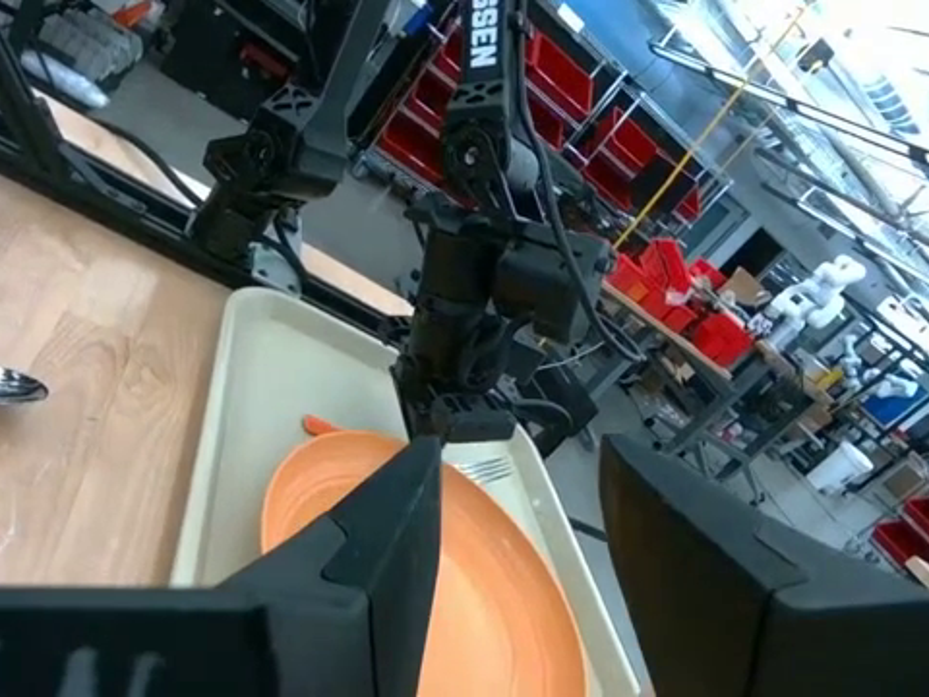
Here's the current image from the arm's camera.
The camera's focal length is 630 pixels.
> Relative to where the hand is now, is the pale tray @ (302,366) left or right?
left
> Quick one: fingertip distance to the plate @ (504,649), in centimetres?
around 34.8 cm
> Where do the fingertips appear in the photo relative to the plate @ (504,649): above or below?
above
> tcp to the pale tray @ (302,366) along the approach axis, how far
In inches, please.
around 15.0 in
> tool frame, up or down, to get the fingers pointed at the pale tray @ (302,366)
down
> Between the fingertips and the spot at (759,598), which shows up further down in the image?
the spot at (759,598)
